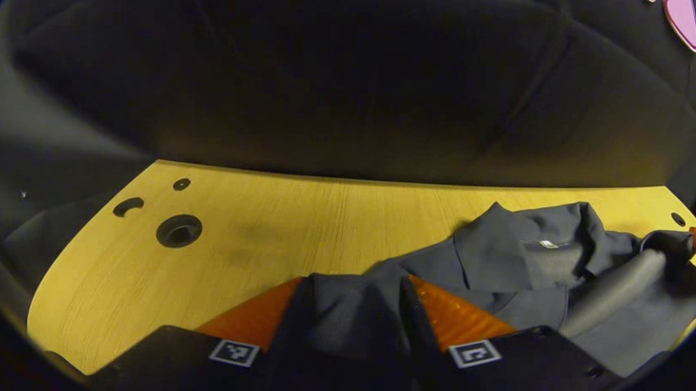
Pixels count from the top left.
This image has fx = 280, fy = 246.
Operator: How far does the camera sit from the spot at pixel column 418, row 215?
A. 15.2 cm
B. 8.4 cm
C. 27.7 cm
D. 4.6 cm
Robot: C. 27.7 cm
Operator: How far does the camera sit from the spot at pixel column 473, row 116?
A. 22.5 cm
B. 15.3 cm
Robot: A. 22.5 cm
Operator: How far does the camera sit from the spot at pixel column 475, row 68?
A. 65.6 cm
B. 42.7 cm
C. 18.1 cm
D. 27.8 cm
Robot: C. 18.1 cm
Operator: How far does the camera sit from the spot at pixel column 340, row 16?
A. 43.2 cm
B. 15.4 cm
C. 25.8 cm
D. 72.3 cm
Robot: B. 15.4 cm
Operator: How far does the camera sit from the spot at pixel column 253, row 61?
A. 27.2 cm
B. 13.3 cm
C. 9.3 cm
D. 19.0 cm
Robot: D. 19.0 cm
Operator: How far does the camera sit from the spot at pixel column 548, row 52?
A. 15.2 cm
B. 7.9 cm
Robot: A. 15.2 cm
